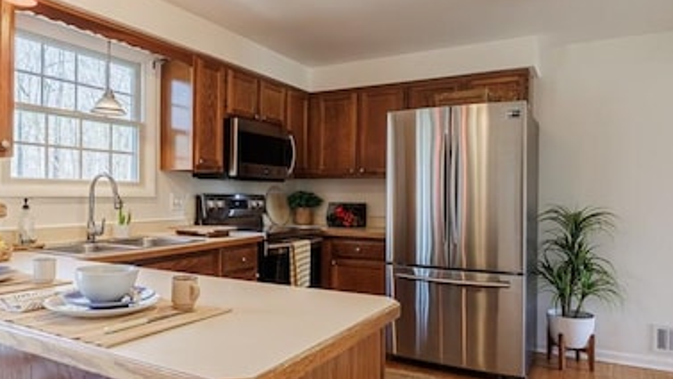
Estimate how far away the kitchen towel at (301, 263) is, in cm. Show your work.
Edges: (300, 240), (300, 287)
True size ≈ 35.3 cm
Size in pixels = 287 − 240 = 47 px
Focal length ≈ 490 px
Depth = focal length × true size ÷ size in pixels = 490 × 35.3 ÷ 47 = 368.0 cm
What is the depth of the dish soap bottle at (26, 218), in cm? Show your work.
Edges: (23, 198), (29, 245)
True size ≈ 25.1 cm
Size in pixels = √((29 − 23)² + (245 − 198)²) = 47 px
Depth = focal length × true size ÷ size in pixels = 490 × 25.1 ÷ 47 = 261.7 cm
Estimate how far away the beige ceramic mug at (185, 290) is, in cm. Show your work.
Edges: (185, 273), (185, 311)
True size ≈ 8.6 cm
Size in pixels = 311 − 273 = 38 px
Depth = focal length × true size ÷ size in pixels = 490 × 8.6 ÷ 38 = 110.9 cm
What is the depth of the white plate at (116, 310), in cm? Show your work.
Edges: (43, 307), (157, 302)
True size ≈ 24.3 cm
Size in pixels = √((157 − 43)² + (307 − 302)²) = 114 px
Depth = focal length × true size ÷ size in pixels = 490 × 24.3 ÷ 114 = 104.4 cm
